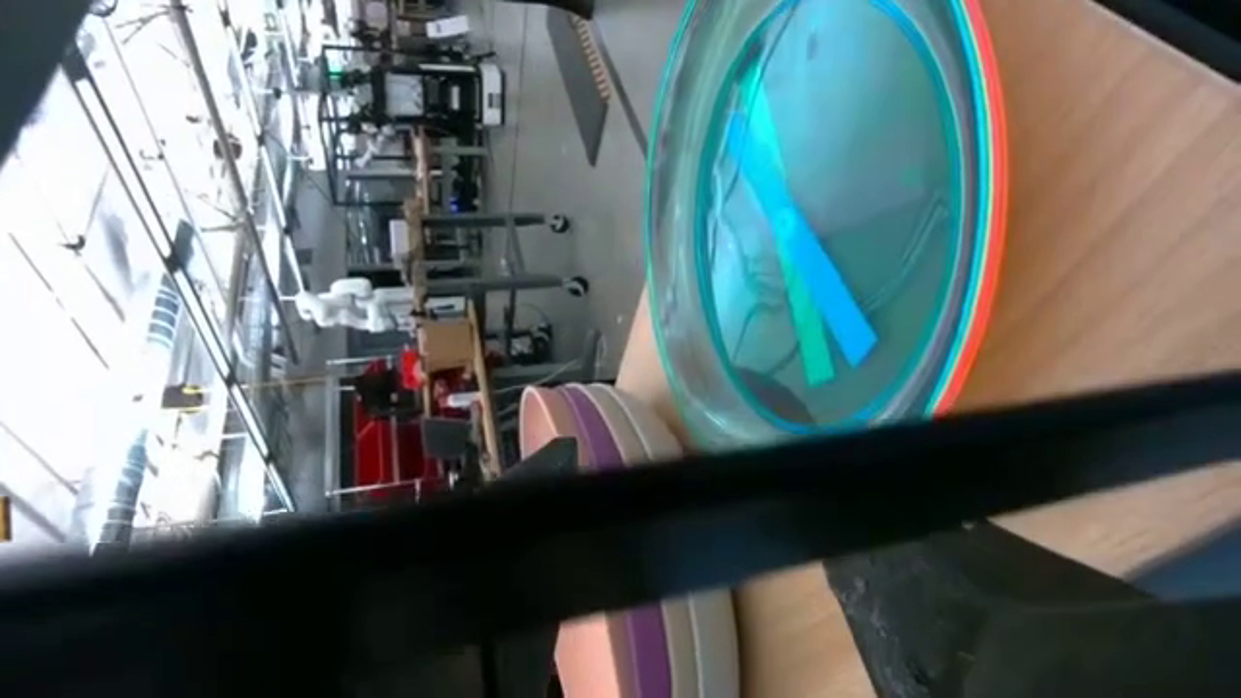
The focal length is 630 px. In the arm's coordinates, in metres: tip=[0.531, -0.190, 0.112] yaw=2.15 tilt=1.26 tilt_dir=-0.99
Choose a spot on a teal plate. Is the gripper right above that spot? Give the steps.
Teal plate: at (815, 214)
Where the gripper would land: (995, 406)
Gap right in the picture ≈ -0.065 m
Gap up in the picture ≈ 0.030 m
Picture right, in the arm's axes = (cos(yaw), sin(yaw)) = (cos(2.15), sin(2.15)) = (-0.547, 0.837)
Picture up, in the arm's axes = (-sin(yaw), cos(yaw)) = (-0.837, -0.547)
Move = gap right * picture right + gap up * picture up = -0.065 * (-0.547, 0.837) + 0.030 * (-0.837, -0.547) = (0.010, -0.071) m
Goal = tip + move = (0.531, -0.190) + (0.010, -0.071) = (0.541, -0.261) m
Length of the move = sqrt(0.010^2 + (-0.071)^2) = 0.072 m
Lined up (within 0.02 m)? 0.072 >= 0.02, so no
